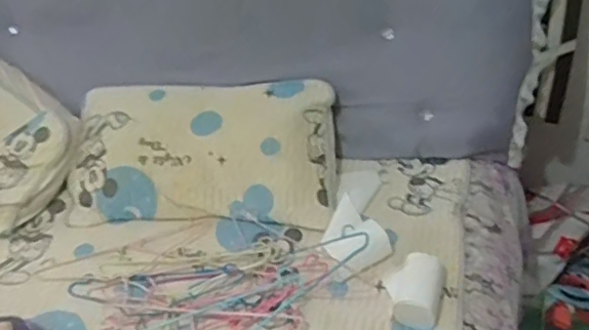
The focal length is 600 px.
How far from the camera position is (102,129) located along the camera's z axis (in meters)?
1.464

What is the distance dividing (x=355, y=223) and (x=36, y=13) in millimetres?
1132

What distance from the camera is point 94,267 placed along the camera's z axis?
131.1 cm

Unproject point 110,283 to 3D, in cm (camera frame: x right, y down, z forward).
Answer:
(-38.7, 24.9, 126.4)

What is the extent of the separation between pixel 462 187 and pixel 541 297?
507 mm

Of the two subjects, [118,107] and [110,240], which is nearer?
[110,240]

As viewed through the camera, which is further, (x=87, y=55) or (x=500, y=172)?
(x=87, y=55)

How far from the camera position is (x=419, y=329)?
1.116 metres

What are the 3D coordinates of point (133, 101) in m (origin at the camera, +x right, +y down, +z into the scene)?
(-0.399, -0.157, 1.494)

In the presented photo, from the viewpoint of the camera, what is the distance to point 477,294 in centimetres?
117.7

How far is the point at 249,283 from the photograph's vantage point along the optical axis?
1.228 meters

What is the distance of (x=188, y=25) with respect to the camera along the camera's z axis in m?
1.725

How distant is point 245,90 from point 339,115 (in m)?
0.241

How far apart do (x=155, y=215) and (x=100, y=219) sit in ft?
0.422

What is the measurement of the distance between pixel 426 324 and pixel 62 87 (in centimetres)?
129.5

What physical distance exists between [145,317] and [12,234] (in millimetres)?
432

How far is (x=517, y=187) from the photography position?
1436mm

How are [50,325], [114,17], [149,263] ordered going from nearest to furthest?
[50,325] → [149,263] → [114,17]

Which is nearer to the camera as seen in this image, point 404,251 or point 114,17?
point 404,251

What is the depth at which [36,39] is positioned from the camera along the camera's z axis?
175.4 centimetres

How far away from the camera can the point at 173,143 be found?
4.745ft

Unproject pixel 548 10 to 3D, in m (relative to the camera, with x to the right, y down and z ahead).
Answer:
(0.629, -0.383, 1.488)

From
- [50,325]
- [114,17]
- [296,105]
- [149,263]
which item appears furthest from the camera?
[114,17]
